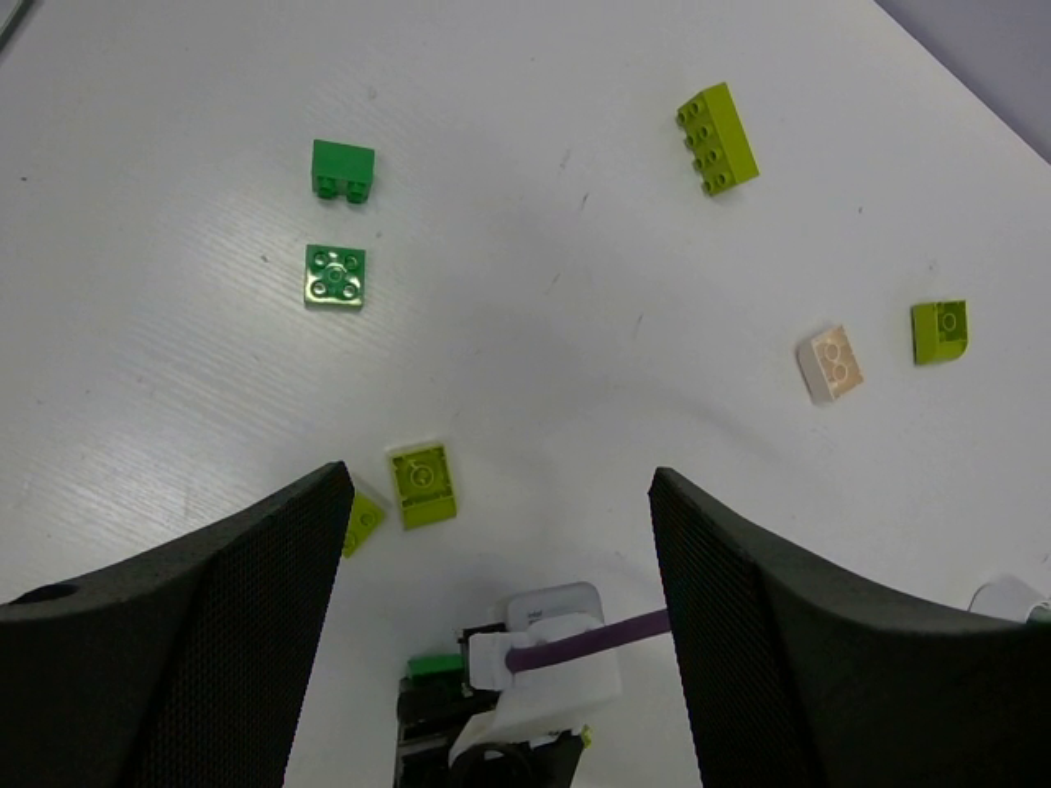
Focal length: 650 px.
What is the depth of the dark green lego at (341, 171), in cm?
33.0
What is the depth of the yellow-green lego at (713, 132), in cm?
40.2
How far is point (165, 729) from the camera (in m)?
0.075
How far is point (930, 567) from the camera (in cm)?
50.8
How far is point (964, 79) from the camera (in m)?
0.506
